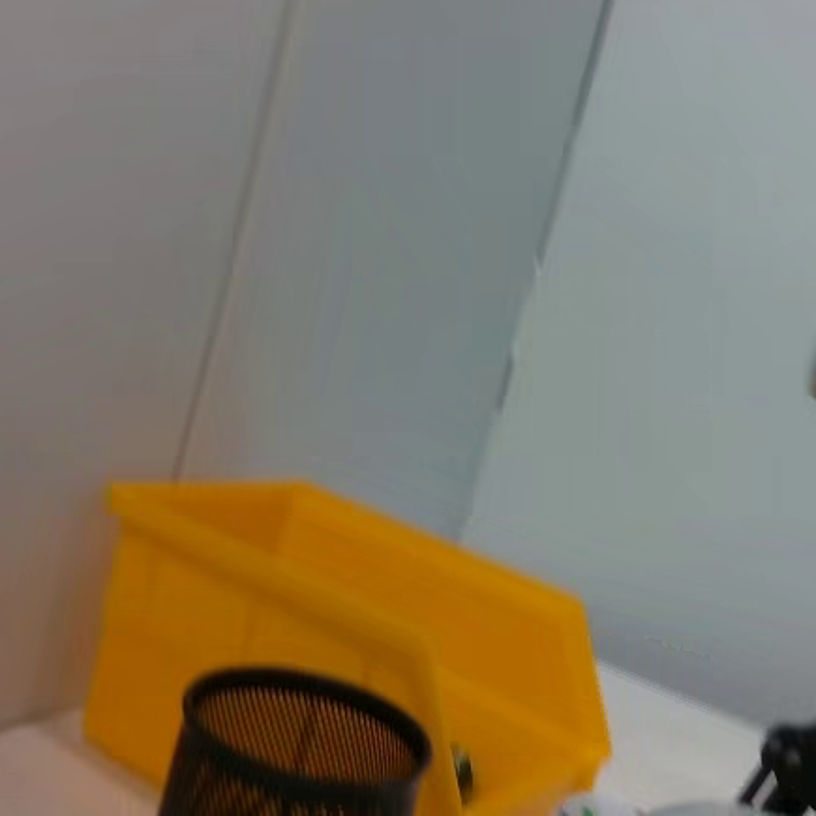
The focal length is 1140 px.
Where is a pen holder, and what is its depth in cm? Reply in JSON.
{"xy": [295, 749], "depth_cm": 40.9}
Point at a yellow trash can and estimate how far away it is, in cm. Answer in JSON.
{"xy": [342, 610], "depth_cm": 45.3}
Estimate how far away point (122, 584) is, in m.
0.519
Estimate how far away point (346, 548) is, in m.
0.607
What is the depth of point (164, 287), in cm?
53.9
